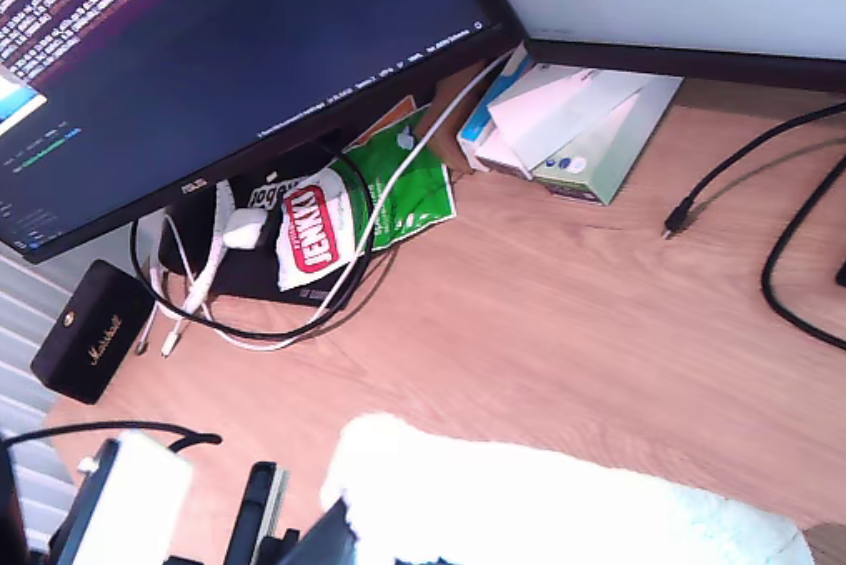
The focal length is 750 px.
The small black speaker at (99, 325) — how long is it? Approximately 15.6cm.
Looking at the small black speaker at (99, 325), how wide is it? Approximately 8.9cm.
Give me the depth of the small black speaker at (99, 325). Approximately 87.5cm.
